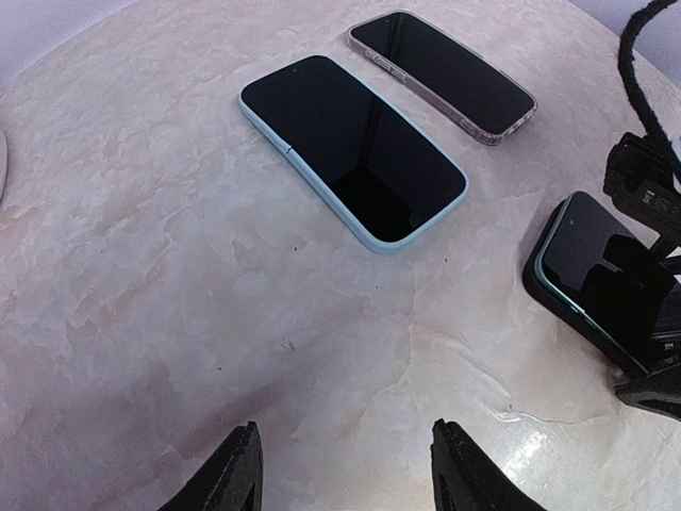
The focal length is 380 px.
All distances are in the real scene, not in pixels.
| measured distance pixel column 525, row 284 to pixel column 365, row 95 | 15.3 cm. |
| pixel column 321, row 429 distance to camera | 16.0 cm. |
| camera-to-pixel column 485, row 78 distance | 25.1 cm. |
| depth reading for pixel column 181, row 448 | 15.1 cm. |
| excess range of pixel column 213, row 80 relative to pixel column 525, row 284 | 5.7 cm. |
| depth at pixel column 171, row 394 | 16.2 cm. |
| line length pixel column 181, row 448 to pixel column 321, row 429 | 6.8 cm. |
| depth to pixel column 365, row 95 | 22.9 cm. |
